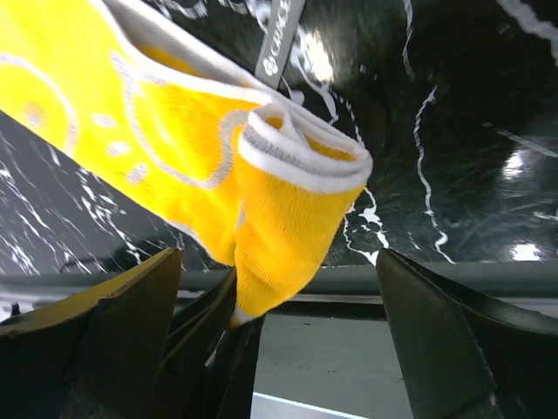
Which side would I find the towel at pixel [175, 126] on relative to my fingers, left or right? Format: JSON Answer: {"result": "left"}
Distance, please: fingertips to the grey label. [m] Roughly is fine. Format: JSON Answer: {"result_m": 0.10}
Robot, how far forward along the gripper's pointing direction is the towel from your fingertips (m)? Roughly is fine. Format: JSON Answer: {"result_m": 0.07}
